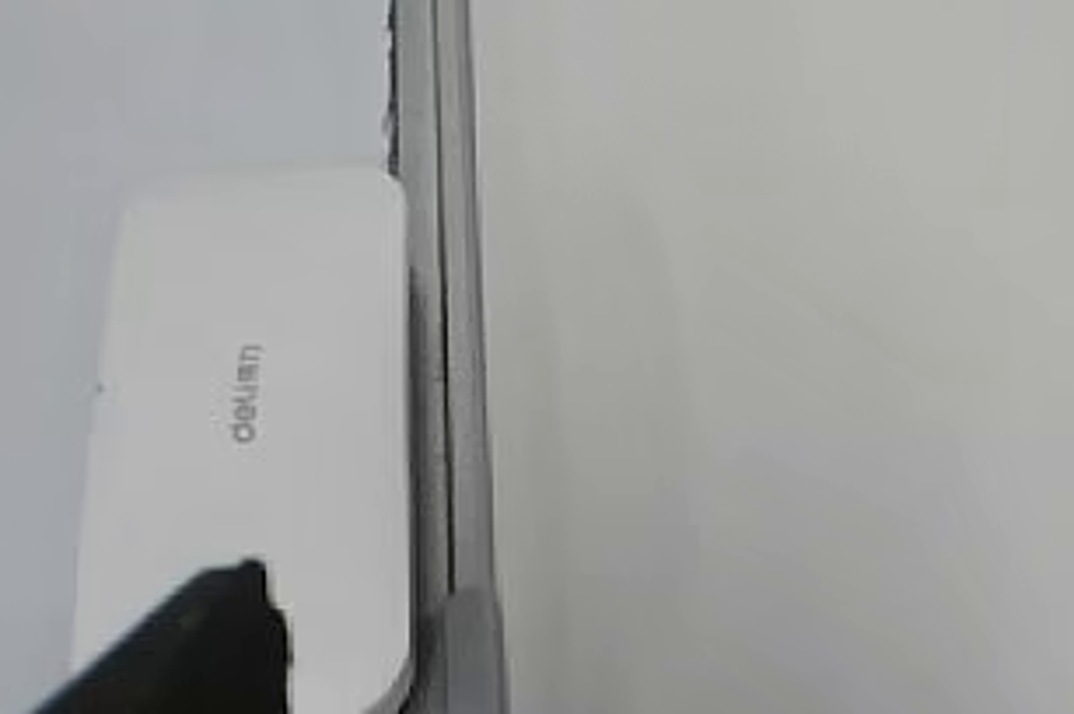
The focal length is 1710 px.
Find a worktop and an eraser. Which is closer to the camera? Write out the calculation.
Worktop: pixel (991, 169), depth ≈ 43.2 cm
Eraser: pixel (257, 442), depth ≈ 33.0 cm
Compare the depths: 33.0 < 43.2
Closer to the camera: eraser
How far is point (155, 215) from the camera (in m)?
0.367
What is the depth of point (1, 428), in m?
0.369
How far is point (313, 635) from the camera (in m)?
0.311
